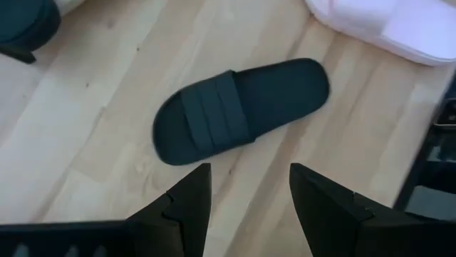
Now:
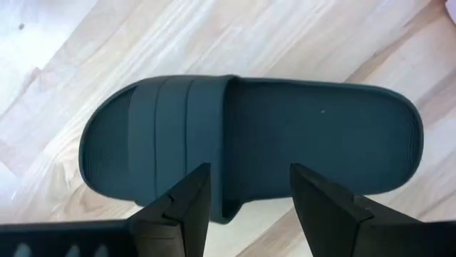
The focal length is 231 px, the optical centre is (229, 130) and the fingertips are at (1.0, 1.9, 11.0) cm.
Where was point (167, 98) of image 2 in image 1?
[203, 90]
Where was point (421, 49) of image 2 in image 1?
[313, 36]
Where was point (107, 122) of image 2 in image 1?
[168, 117]
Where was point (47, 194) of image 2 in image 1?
[127, 187]
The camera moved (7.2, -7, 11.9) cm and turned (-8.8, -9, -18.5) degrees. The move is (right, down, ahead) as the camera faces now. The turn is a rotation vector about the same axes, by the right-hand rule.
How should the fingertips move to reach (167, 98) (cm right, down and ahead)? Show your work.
Match in image 1: (203, 90)
Lens distortion: small
With the camera's turn undone = (203, 90) rotated by (8.8, 9, 18.5) degrees = (259, 52)
Parallax in x = 259 - 167 = 92 px
Pixels from centre = 259 - 229 = 30 px
Depth = (focal length · move right - pixels from centre · move ahead) / parallax = (231 · 7.2 - 30 · 11.9) / 92 = (1663.2 - 357) / 92 = 1306.2 / 92 = 14.2 cm
Right of the camera = (x - centre x) · depth / focal length = (167 - 229) · 14.2 / 231 = -3.8 cm
Down from the camera = (y - centre y) · depth / focal length = (98 - 130) · 14.2 / 231 = -2.0 cm
From the fingertips = (right, down, depth) - fingertips = (-3.8, -2.0, 14.2) - (1.0, 1.9, 11.0) = (-4.8, -3.9, 3.2) cm
Is that point where the fingertips would close? no
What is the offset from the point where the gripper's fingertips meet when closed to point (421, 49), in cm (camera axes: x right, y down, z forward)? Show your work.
Match in image 1: (313, 36)
Lens distortion: small
With the camera's turn undone = (313, 36) rotated by (8.8, 9, 18.5) degrees = (402, 26)
Parallax in y = 26 - 49 = -23 px
Pixels from centre = 26 - 130 = -104 px
Depth = (focal length · move down - pixels from centre · move ahead) / parallax = (231 · (-7) - (-104) · 11.9) / (-23) = (-1617 - (-1237.6)) / (-23) = -379.4 / (-23) = 16.5 cm
Right of the camera ≈ 13.9 cm
Down from the camera ≈ -5.9 cm
From the fingertips = (right, down, depth) - fingertips = (13.9, -5.9, 16.5) - (1.0, 1.9, 11.0) = (12.9, -7.8, 5.5) cm
Is that point where the fingertips would close? no
